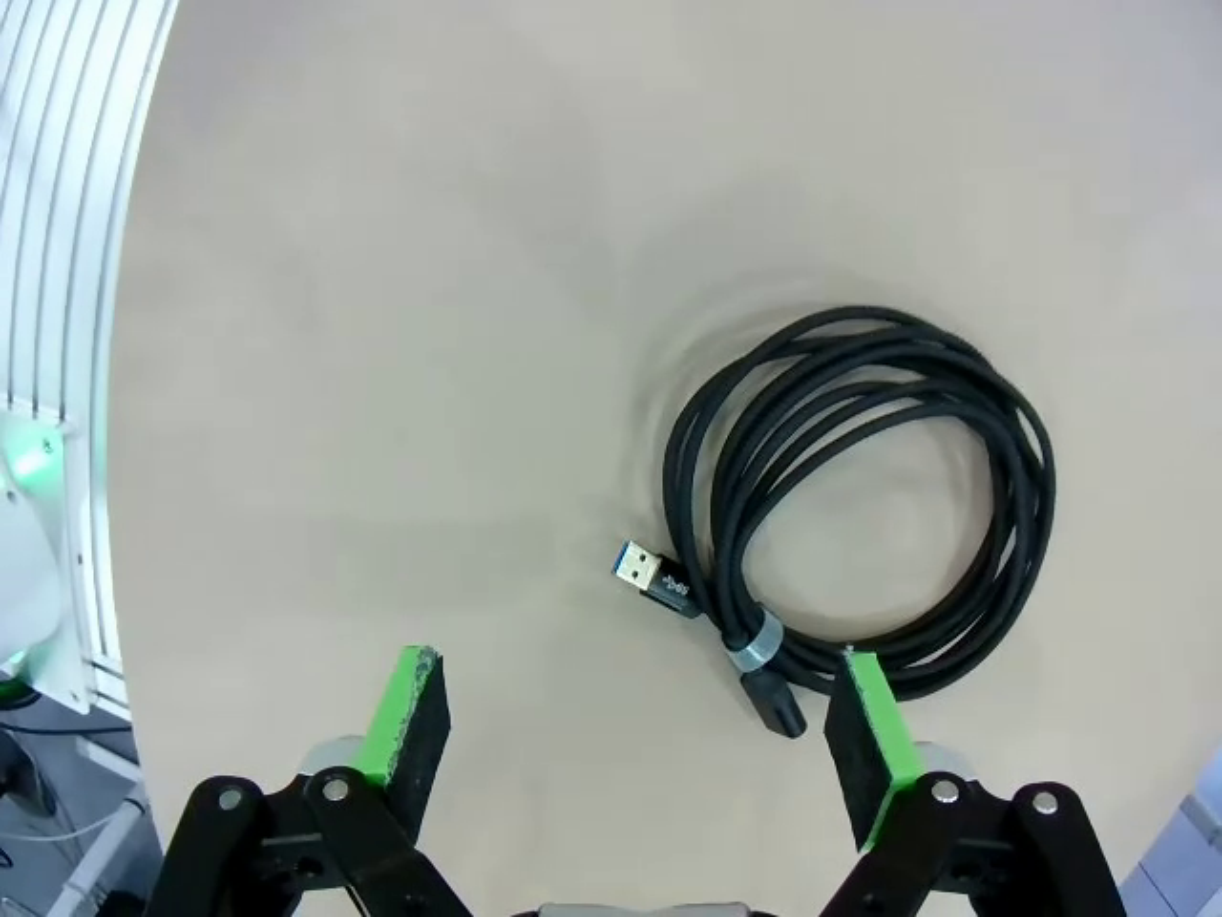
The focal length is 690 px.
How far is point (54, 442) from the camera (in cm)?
35.4
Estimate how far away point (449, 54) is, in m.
0.182
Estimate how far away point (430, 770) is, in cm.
11.7
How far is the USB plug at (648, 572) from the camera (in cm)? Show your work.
True size ≈ 2.6 cm
Endpoints: (619, 556), (687, 594)
Size in the image = √((687 − 619)² + (594 − 556)²) = 78 px
Depth = focal length × true size / size in the image = 690 × 2.6 / 78 = 23.0 cm
